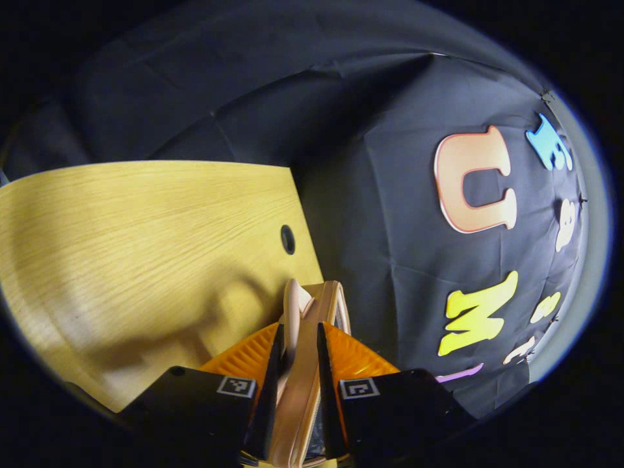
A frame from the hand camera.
**Question:** Which object, point (216, 289) or point (363, 120), has more distance to the camera?
**Answer:** point (363, 120)

**Question:** Estimate, in the real 3D scene, the distance from point (453, 335) to point (363, 120). A rough figure will do.
**Answer:** about 77 cm

**Question:** Compute the depth of point (459, 236) in camera coordinates. A rough figure will do.
**Answer:** about 41 cm

**Question:** What is the distance between the camera and point (320, 148)? A rough figure will do.
**Answer:** about 42 cm

**Question:** What's the depth to point (446, 117)? A rough figure will do.
**Answer:** about 32 cm

